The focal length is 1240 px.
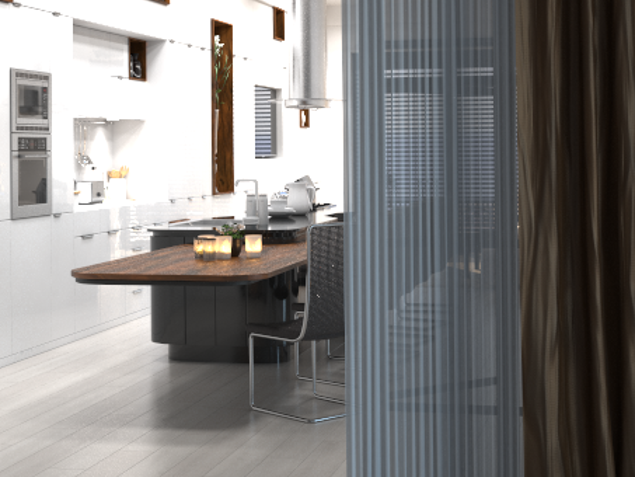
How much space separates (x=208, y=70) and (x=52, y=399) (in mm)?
5652

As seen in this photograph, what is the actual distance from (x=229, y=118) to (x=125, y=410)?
6.45m

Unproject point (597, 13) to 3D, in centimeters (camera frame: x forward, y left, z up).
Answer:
(350, -80, 64)

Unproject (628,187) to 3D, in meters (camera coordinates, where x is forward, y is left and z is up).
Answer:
(3.47, -0.87, 0.14)

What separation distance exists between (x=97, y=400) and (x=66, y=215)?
235 cm

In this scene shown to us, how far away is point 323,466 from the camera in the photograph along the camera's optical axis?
5591mm

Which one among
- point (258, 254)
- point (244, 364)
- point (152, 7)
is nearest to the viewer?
point (258, 254)

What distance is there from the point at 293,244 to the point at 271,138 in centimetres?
689

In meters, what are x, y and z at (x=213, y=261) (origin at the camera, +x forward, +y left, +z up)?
(6.82, 0.57, -0.12)

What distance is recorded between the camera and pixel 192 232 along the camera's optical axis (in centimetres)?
810

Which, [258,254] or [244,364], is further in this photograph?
[244,364]

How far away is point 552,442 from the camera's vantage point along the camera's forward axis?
137 inches

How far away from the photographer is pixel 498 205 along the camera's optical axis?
3.65m

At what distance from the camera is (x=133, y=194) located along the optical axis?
1122 centimetres

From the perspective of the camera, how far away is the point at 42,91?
864cm

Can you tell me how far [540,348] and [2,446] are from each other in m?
3.38

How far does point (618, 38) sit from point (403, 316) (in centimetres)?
102

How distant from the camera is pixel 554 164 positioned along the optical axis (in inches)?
137

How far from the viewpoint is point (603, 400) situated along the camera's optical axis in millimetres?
3476

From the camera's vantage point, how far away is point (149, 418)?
660cm

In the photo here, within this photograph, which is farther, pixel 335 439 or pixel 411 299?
pixel 335 439

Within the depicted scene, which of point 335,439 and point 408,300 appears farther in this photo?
point 335,439

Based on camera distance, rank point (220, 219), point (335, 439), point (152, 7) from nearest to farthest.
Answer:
point (335, 439) → point (220, 219) → point (152, 7)
